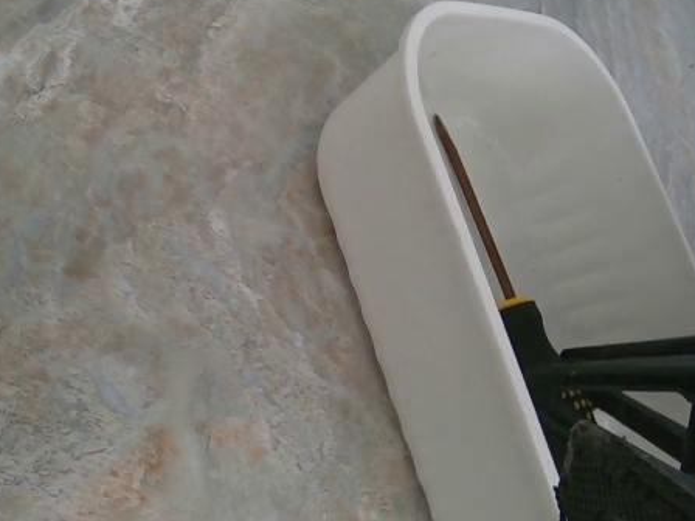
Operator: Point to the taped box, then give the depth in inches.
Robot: not in frame
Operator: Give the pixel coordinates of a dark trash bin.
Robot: not in the image
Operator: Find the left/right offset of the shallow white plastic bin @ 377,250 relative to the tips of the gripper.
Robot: right 1.5 inches
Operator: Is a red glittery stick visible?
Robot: nope
